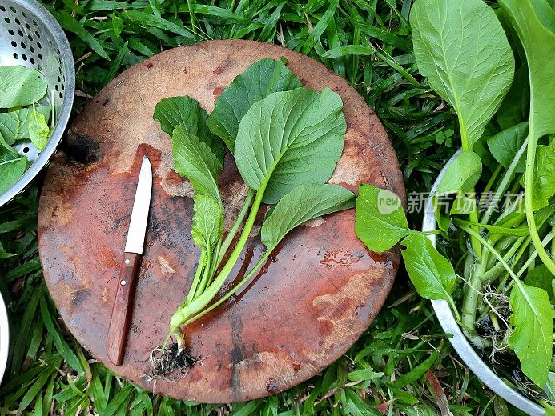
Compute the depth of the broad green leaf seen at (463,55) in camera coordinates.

Maybe 65.8 cm.

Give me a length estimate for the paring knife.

20.4 cm, roughly.

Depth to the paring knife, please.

I'd say 70.3 cm.

